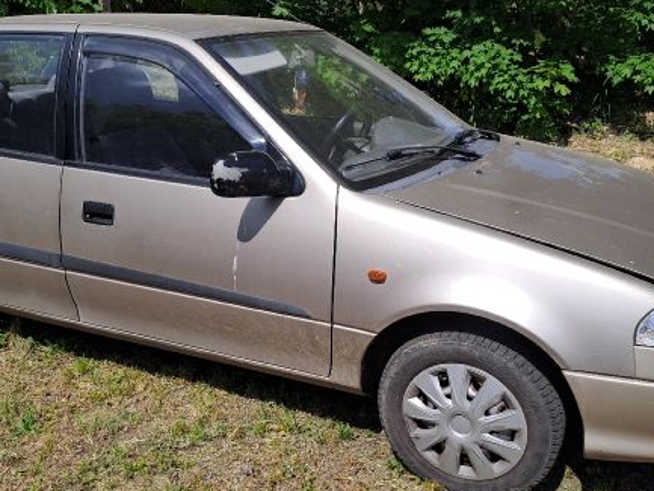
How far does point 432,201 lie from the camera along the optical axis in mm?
2854

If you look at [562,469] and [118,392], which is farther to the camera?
[118,392]

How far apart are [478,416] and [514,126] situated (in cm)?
532

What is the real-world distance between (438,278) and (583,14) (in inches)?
230

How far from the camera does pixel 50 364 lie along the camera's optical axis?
3.91 meters

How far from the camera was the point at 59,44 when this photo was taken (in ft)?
11.3

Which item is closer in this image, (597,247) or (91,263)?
(597,247)

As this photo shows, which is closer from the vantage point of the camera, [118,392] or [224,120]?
[224,120]

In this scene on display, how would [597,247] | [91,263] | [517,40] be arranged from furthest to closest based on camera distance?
[517,40] → [91,263] → [597,247]

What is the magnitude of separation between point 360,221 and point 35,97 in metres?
1.66

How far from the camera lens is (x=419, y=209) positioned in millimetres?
2795

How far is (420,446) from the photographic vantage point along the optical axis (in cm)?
292

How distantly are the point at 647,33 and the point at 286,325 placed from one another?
24.5 ft

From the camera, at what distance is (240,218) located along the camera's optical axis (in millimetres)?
2996

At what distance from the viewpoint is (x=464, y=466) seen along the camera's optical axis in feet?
9.44

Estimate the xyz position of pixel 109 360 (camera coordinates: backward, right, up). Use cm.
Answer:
(-396, -108, -57)

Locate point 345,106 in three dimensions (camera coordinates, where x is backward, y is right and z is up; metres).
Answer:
(-3.47, 0.08, 0.61)

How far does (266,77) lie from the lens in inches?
128

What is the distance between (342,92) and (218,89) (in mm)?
665

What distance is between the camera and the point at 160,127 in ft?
10.6

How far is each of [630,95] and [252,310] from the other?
6766 mm

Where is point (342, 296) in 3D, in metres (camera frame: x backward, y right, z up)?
(-2.88, 0.06, -0.19)

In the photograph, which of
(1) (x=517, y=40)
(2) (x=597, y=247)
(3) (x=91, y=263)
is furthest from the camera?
(1) (x=517, y=40)
